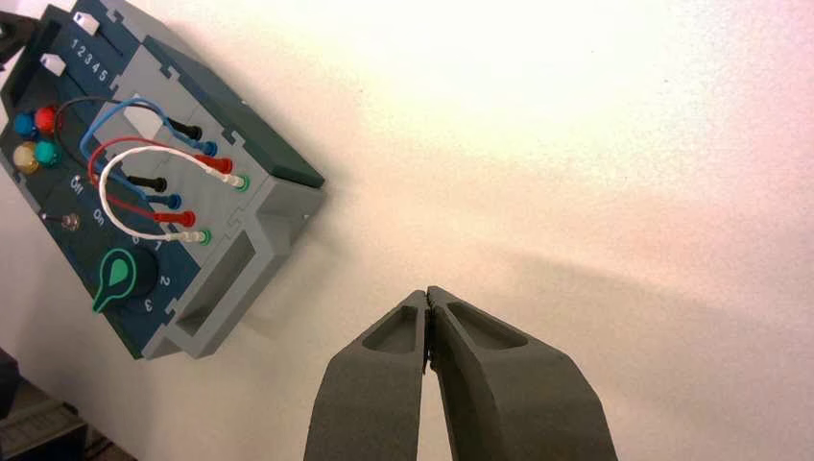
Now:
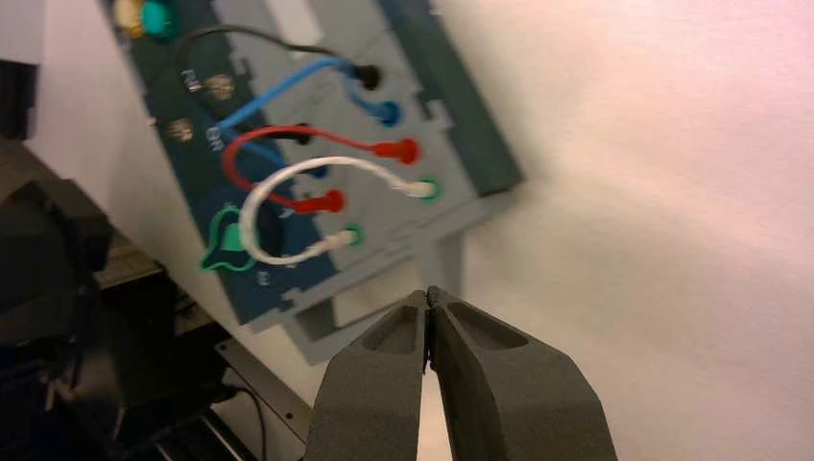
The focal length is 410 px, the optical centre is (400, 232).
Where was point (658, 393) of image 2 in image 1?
hidden
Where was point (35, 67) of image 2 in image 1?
out of view
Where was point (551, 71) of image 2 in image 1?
[382, 208]
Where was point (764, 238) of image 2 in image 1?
[525, 303]
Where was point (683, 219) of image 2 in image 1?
[479, 297]
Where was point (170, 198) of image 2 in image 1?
[89, 334]
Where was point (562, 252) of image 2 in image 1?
hidden
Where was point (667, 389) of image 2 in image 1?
hidden
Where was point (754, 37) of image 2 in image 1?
[488, 183]
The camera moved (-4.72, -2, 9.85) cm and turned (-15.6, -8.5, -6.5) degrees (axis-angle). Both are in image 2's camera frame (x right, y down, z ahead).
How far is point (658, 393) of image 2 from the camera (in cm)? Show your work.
Match in image 1: hidden, so can't triangulate
Estimated depth ≈ 24.8 cm
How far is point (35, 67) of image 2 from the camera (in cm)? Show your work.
Match in image 1: out of view, so can't triangulate
Estimated depth ≈ 57.9 cm
